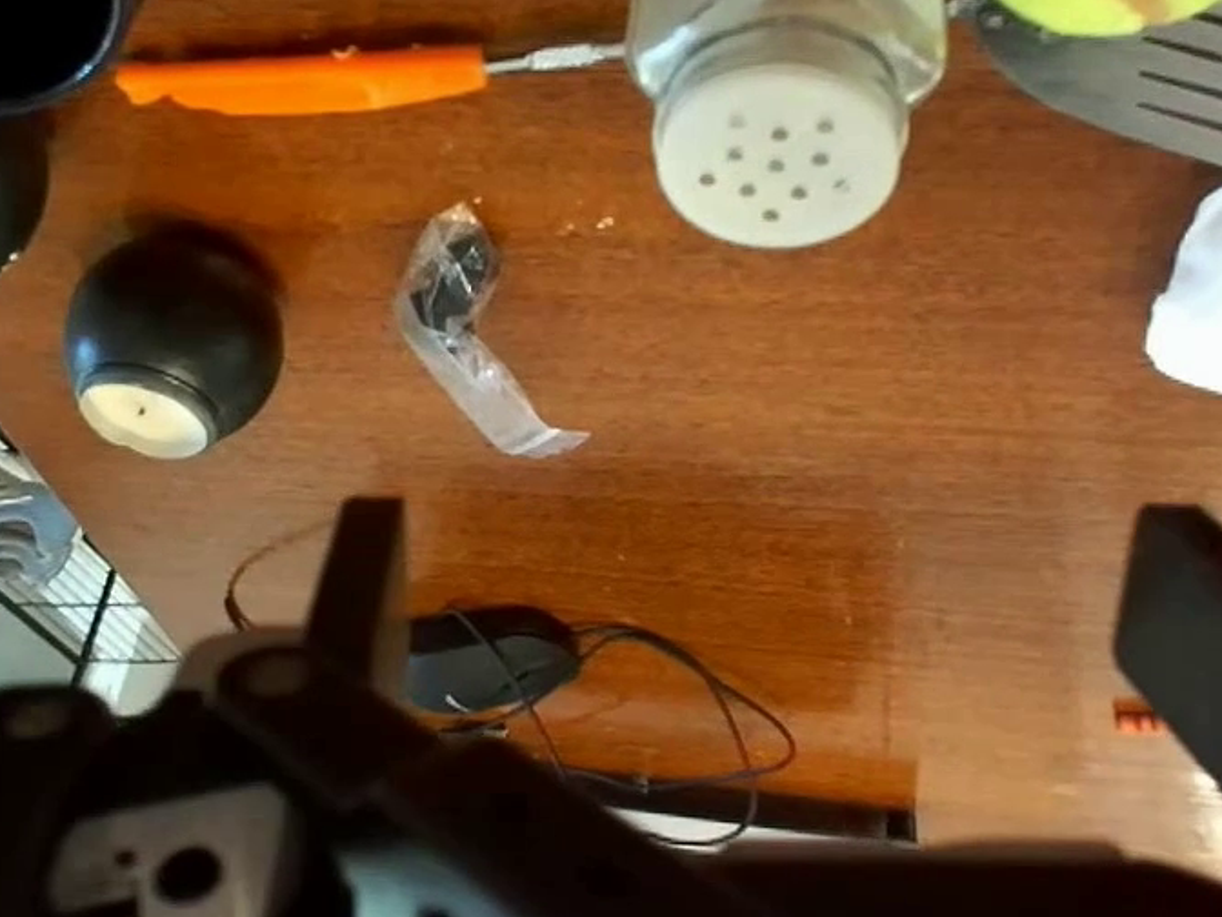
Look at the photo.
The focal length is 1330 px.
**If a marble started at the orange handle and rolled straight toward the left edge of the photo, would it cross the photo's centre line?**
no

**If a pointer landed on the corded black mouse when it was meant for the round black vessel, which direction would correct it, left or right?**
left

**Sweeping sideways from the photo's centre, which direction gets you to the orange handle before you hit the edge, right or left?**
left

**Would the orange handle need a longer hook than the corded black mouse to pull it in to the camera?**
no

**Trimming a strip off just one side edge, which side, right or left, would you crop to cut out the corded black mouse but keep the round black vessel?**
right

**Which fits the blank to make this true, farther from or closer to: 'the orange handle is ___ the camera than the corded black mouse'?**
closer to

